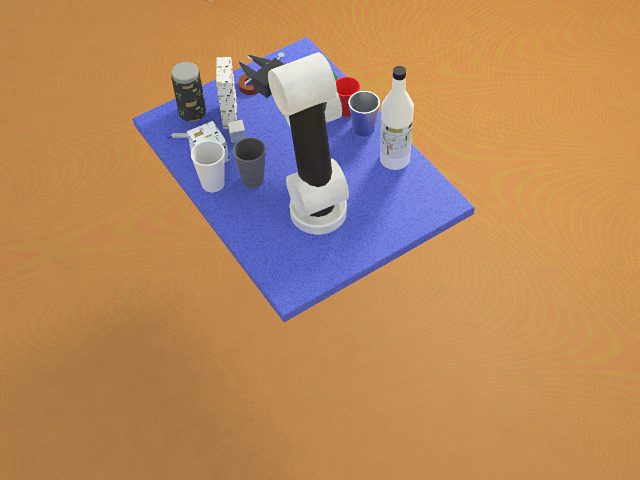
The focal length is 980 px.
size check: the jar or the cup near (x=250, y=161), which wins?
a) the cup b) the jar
b

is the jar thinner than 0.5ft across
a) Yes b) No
a

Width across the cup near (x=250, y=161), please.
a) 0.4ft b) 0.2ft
b

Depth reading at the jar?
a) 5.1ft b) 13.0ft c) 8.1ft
c

